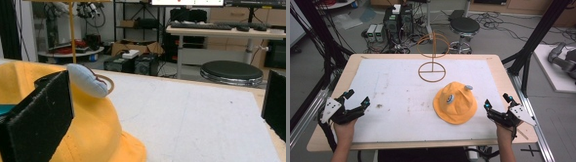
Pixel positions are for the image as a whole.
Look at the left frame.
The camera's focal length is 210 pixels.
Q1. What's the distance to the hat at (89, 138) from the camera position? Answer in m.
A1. 0.181

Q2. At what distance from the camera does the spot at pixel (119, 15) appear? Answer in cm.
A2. 342.1

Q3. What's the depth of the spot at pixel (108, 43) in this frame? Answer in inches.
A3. 132.7

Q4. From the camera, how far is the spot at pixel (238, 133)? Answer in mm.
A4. 302

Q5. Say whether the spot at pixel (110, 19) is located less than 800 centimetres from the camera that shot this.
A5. yes

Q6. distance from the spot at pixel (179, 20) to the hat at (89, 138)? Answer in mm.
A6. 1790

